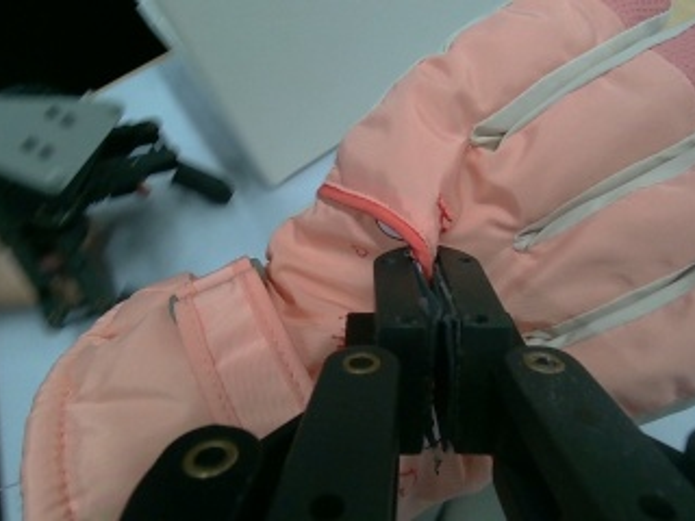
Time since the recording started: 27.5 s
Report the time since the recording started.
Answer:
27.5 s
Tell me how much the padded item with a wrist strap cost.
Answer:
Can't tell from the photo
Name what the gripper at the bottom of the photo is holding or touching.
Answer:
A pink glove
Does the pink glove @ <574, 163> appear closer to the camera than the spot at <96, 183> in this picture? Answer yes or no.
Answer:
yes
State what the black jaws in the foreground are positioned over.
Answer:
The pink glove
